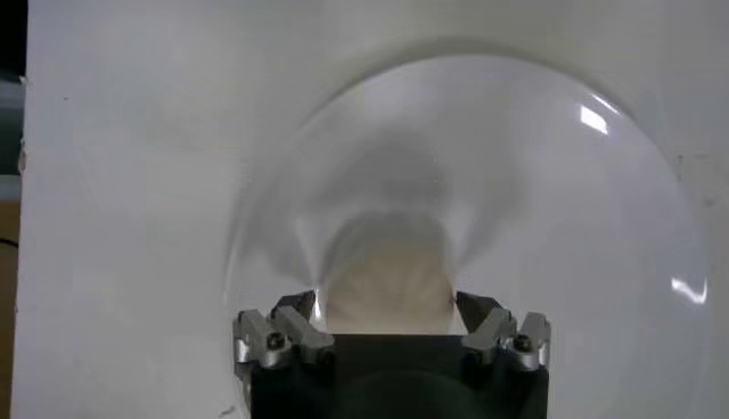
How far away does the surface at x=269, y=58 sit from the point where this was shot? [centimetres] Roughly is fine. ~24 cm.
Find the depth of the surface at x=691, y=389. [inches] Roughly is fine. ~11 in.
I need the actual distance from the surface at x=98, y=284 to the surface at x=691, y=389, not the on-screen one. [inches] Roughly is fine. ~16 in.
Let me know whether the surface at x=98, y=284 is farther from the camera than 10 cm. Yes.
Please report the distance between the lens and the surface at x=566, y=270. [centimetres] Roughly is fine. ~26 cm.
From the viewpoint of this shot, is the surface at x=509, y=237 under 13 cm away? No.
